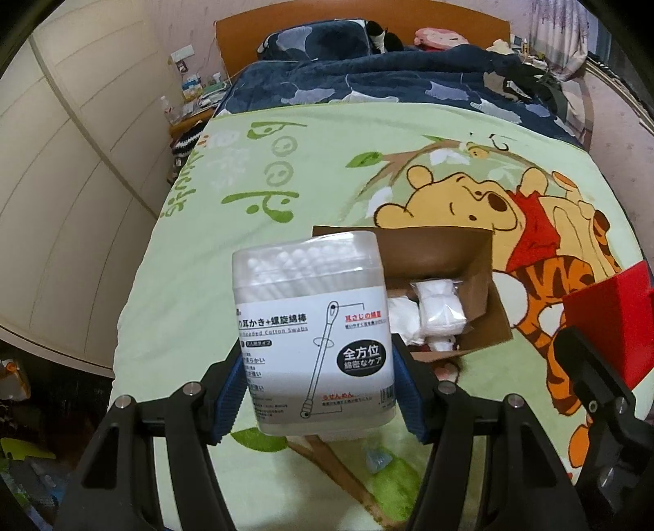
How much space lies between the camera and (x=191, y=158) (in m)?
0.722

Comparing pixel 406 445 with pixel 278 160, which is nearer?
pixel 406 445

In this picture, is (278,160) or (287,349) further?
(278,160)

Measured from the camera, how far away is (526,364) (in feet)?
0.978

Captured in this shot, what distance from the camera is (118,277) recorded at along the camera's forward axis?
0.926 m

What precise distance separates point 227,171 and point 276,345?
0.685 m

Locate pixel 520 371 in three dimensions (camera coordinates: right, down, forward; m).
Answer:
(0.322, 0.156, 0.298)

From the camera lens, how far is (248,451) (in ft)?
1.101

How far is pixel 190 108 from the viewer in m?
1.203

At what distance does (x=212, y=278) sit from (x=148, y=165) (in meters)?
1.148

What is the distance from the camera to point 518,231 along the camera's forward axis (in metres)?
0.390

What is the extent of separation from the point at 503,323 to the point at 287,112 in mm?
839

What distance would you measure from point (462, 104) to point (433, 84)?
0.527ft

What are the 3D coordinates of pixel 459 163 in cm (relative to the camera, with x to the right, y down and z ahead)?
(31.6, -26.4, 48.4)

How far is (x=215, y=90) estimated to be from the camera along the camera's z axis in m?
1.173

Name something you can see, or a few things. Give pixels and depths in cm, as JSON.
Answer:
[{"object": "open cardboard box", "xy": [484, 286], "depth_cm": 26.4}]

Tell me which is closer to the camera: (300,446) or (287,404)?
(287,404)

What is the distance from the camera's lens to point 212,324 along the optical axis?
449 mm
